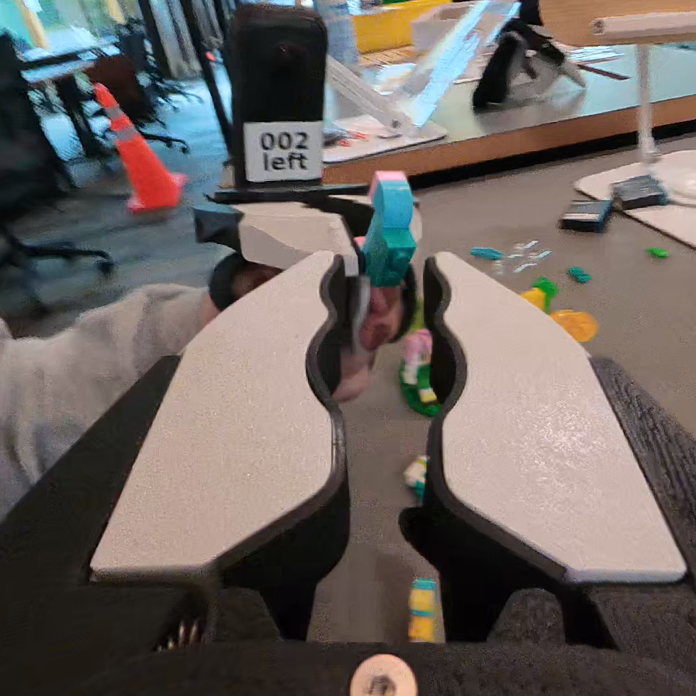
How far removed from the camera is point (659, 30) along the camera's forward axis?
441mm

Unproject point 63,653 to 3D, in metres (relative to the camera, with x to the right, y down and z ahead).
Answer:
(-0.027, 0.029, 0.062)

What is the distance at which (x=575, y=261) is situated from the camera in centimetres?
47.1

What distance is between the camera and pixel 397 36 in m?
1.55

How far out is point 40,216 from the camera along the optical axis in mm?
3734

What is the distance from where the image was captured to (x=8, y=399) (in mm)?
361

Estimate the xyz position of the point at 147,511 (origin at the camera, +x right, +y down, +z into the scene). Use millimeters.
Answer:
(-24, 19, 74)

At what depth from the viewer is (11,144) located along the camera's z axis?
2.27 metres

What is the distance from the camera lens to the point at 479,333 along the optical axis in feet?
0.33

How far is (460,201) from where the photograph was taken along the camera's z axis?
633 mm

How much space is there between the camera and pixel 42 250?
2655 millimetres
